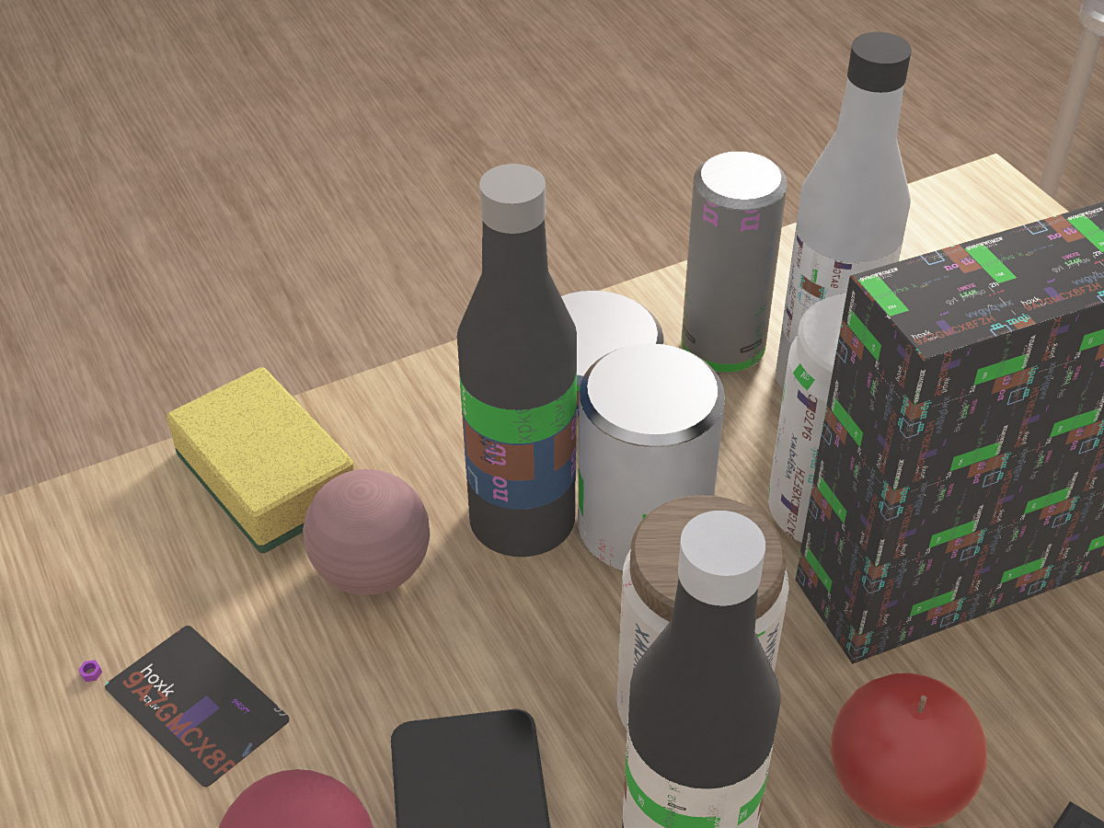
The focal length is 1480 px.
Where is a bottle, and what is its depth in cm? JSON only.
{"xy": [705, 691], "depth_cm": 55.6}
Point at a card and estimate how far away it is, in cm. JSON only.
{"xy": [197, 705], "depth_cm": 74.9}
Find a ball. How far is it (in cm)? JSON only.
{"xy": [366, 532], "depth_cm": 75.3}
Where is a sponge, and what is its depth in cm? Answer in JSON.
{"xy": [258, 455], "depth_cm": 82.5}
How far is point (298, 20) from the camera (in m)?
2.875
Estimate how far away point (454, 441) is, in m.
0.879
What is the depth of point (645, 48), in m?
2.799
